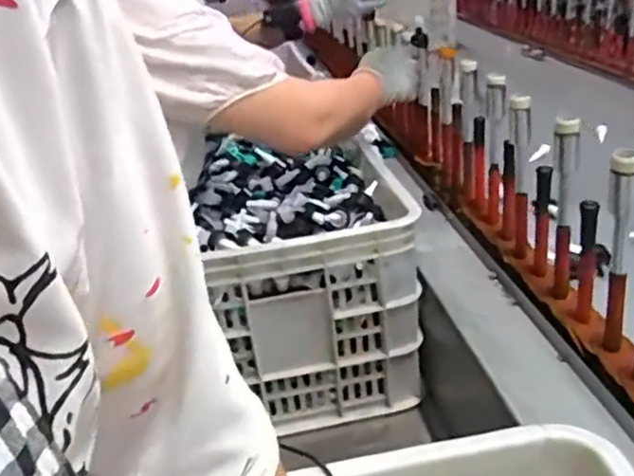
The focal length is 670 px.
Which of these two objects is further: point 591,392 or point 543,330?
point 543,330

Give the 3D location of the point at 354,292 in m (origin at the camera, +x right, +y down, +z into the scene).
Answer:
(0.048, 0.068, 0.837)

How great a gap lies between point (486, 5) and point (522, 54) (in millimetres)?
325

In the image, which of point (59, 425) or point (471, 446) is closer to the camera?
point (59, 425)

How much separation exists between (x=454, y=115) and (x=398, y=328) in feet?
1.348

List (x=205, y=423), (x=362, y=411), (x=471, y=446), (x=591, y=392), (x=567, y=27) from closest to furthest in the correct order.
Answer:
(x=205, y=423) < (x=471, y=446) < (x=591, y=392) < (x=362, y=411) < (x=567, y=27)

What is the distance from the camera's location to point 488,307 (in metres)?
0.819

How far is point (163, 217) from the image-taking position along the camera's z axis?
0.254 metres

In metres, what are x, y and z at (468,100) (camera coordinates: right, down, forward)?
(0.235, -0.214, 1.029)

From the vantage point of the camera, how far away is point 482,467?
46.2cm

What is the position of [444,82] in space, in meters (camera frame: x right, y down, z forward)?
(0.213, -0.258, 1.109)

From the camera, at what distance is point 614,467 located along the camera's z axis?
0.437 meters

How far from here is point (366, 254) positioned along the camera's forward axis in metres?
0.806

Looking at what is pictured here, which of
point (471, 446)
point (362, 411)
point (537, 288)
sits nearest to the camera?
point (471, 446)

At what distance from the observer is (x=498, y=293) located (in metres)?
0.843

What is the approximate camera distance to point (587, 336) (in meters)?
0.711

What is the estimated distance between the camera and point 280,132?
96.9cm

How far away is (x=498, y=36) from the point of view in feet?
7.848

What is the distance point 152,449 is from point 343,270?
0.550 m

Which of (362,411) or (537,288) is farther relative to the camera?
(362,411)

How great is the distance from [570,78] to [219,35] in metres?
1.516

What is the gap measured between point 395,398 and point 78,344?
2.546ft

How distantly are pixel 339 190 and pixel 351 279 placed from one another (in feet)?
0.705
